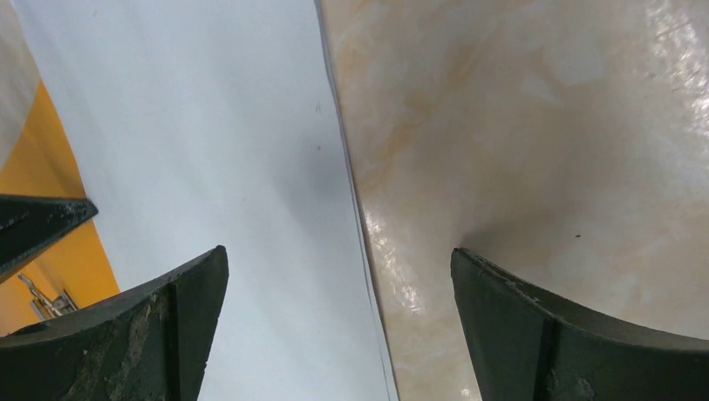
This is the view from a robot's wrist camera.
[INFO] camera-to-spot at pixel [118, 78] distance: 0.209 m.
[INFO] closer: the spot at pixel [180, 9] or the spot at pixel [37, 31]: The spot at pixel [180, 9].
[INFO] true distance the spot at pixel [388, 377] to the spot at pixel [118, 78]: 0.220 m.
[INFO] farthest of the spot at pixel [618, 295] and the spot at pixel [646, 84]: The spot at pixel [618, 295].
